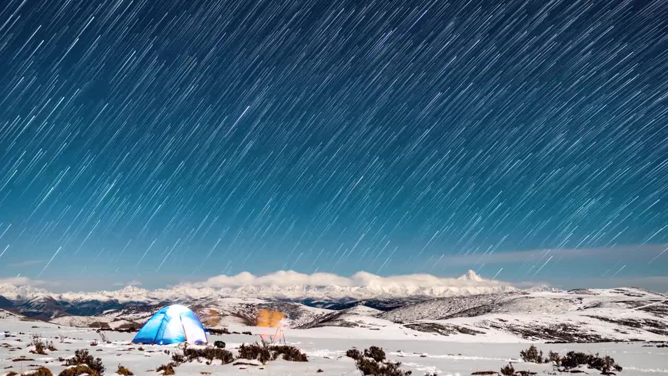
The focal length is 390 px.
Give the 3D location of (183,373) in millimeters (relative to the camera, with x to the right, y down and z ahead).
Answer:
(-4344, 5356, 11367)

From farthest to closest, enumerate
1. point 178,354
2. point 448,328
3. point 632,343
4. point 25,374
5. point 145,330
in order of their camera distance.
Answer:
point 448,328, point 632,343, point 145,330, point 178,354, point 25,374

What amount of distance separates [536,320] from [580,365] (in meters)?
55.4

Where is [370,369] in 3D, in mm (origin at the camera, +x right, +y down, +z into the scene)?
(1085, 5363, 11578)

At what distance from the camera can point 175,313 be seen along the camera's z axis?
2116 cm

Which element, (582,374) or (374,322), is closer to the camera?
(582,374)

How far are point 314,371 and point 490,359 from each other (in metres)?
9.30

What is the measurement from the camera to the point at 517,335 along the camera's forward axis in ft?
162

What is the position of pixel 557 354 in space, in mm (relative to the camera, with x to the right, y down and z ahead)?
(8908, 6621, 15641)

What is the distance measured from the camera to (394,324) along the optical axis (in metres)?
50.3

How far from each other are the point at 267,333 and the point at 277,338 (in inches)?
183

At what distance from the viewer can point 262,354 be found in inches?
555

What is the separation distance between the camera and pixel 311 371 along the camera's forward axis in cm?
1211

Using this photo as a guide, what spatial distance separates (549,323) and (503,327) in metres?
11.3

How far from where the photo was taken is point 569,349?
2372 centimetres

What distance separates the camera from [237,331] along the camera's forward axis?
33.2 m

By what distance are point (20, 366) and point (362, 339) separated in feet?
75.8

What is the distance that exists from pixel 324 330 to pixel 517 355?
2244 centimetres

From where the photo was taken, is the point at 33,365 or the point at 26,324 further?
the point at 26,324

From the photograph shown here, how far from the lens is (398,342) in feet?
94.7

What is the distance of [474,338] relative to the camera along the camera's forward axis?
40688mm

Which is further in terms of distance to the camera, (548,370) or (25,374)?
(548,370)

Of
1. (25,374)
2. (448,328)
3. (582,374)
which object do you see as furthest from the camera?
(448,328)
